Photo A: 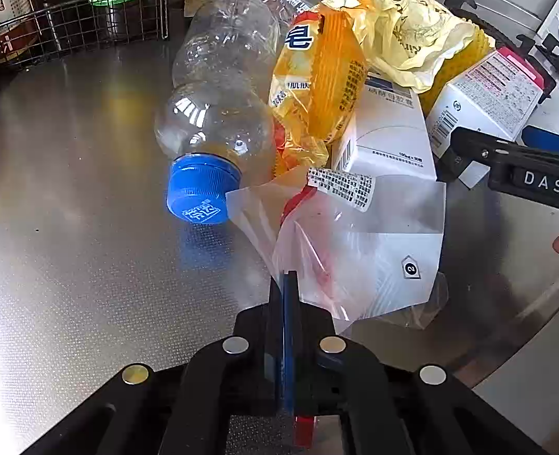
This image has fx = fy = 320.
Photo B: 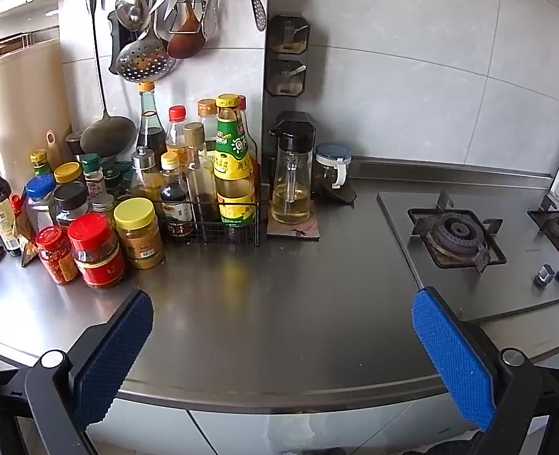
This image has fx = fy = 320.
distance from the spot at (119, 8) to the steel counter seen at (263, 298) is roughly 0.560 meters
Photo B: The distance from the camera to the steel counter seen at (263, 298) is 0.508 meters.
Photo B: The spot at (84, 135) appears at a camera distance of 0.534 meters.
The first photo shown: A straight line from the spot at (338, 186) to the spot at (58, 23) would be 0.259 meters long.
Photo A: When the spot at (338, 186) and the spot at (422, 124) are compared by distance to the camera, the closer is the spot at (338, 186).
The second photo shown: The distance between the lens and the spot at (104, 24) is 0.456 meters.
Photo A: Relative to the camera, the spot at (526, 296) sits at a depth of 0.174 meters.
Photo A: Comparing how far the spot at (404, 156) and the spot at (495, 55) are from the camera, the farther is the spot at (495, 55).
